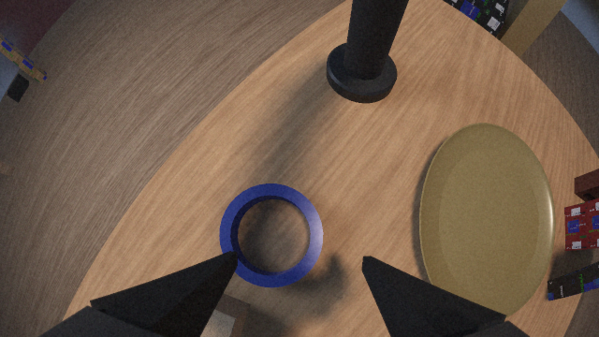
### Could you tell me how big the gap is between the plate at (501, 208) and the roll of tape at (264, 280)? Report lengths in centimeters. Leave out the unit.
9.8

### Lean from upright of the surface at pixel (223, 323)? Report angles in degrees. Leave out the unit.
90

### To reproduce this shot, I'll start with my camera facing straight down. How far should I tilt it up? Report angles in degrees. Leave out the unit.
16

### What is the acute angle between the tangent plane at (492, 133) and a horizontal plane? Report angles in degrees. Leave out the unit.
25

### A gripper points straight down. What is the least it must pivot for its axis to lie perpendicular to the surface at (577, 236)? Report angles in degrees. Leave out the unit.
90

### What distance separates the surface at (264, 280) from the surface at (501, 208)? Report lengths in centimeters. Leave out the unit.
29.1

